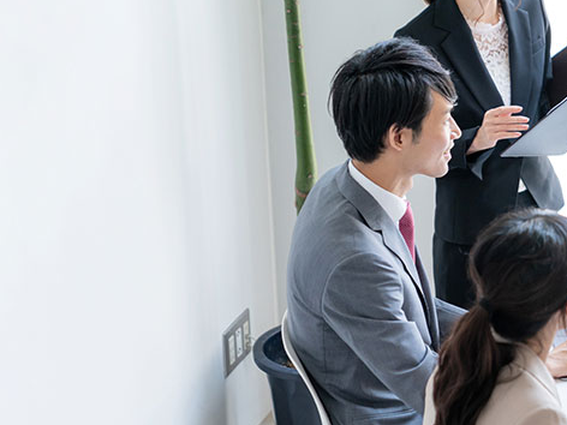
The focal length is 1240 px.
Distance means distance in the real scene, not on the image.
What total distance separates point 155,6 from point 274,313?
3.83ft

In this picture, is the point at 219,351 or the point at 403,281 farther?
the point at 219,351

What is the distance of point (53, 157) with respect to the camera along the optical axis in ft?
8.70

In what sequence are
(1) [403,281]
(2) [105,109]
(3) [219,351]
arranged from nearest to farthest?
1. (1) [403,281]
2. (2) [105,109]
3. (3) [219,351]

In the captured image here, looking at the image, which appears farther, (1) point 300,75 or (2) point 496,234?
(1) point 300,75

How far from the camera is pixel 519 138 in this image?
2.96 meters

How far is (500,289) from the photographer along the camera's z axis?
5.61ft

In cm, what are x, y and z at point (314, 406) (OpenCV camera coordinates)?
(8, 51, 327)

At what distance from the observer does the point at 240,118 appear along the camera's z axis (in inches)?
138

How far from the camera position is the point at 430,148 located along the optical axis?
2394 millimetres

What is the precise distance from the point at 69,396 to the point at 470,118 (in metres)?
1.13

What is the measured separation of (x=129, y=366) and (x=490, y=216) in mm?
946

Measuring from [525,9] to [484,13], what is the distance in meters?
0.12

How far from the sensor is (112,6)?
9.29ft

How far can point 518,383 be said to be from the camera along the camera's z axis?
5.50ft

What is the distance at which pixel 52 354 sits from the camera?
2695mm

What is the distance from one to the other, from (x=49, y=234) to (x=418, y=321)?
80 centimetres

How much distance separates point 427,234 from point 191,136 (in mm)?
856

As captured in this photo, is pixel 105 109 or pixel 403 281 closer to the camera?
pixel 403 281

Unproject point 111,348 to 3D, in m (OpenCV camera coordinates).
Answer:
(-0.39, 0.31, 2.92)

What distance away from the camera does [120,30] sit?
9.42ft

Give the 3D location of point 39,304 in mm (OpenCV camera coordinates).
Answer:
(-494, 188, 2635)

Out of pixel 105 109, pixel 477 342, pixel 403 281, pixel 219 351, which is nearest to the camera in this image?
pixel 477 342
